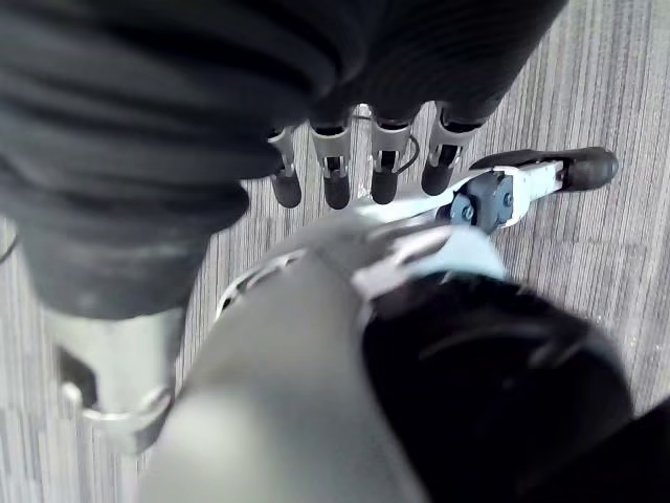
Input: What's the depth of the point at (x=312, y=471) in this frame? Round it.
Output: 0.07 m
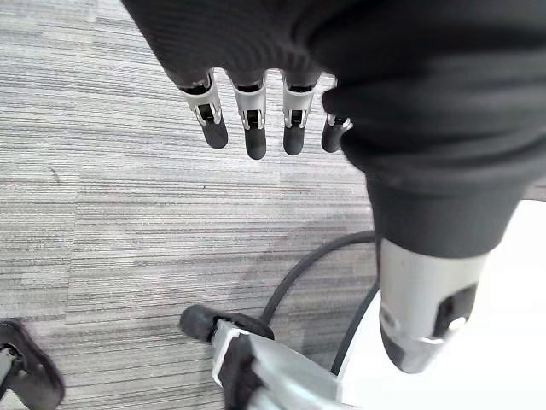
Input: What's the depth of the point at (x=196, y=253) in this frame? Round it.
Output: 0.56 m
